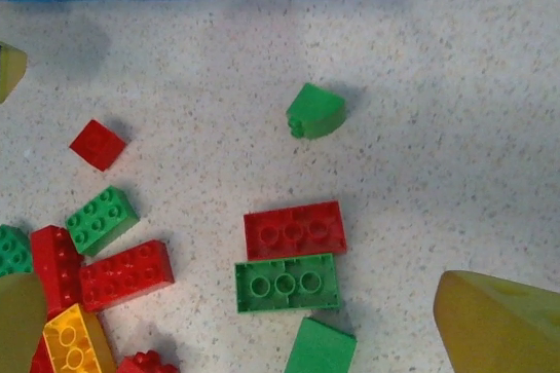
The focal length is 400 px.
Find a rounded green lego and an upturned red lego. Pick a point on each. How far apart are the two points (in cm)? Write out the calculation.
Rounded green lego: at (314, 109), depth ≈ 28.2 cm
Upturned red lego: at (295, 231), depth ≈ 26.5 cm
Difference across the image ≈ 8.4 cm
Depth difference = 28.2 - 26.5 = 1.7 cm
Distance = sqrt(difference across the image^2 + depth difference^2) = sqrt(8.4^2 + 1.7^2) = 8.6 cm
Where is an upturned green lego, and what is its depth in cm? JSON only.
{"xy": [289, 283], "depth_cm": 25.8}
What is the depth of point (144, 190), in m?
0.330
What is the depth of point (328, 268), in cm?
25.3
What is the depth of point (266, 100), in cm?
33.1
